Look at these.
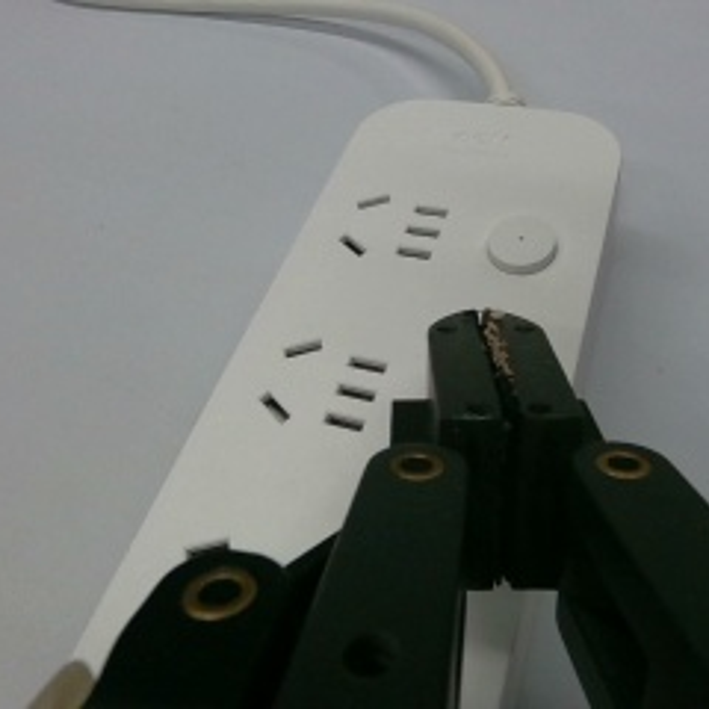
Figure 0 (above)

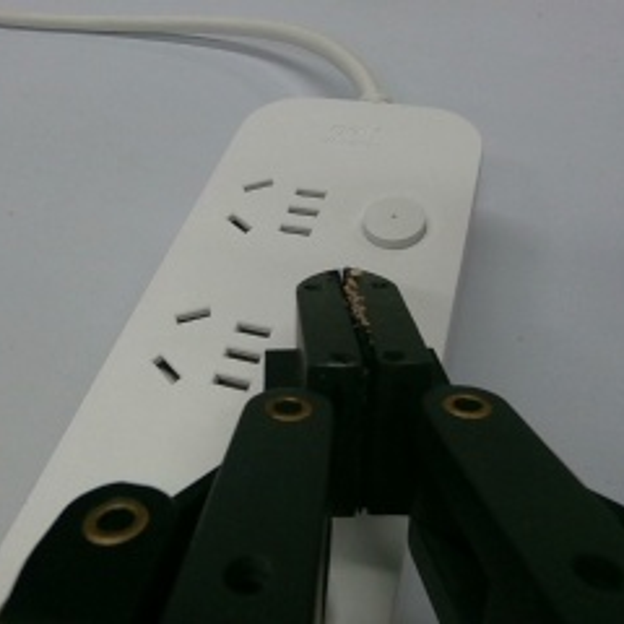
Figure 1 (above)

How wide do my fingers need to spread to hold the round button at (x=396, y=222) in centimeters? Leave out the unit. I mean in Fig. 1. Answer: 1.4
